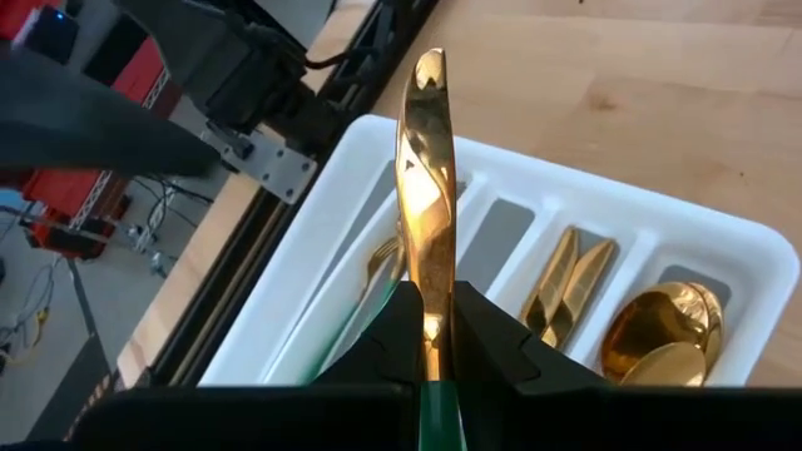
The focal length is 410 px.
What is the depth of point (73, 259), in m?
2.96
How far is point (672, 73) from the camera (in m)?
0.27
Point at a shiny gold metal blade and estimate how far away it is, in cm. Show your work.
Position in the image: (432, 214)
Opposite edges: (401, 217), (455, 213)
Apparent size = √((455 - 401)² + (217 - 213)²) = 54 px
True size ≈ 1.6 cm
Depth = focal length · true size / apparent size = 410 · 1.6 / 54 = 12.1 cm
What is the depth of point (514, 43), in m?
0.35
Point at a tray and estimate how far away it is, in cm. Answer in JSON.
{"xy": [686, 243], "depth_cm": 21.1}
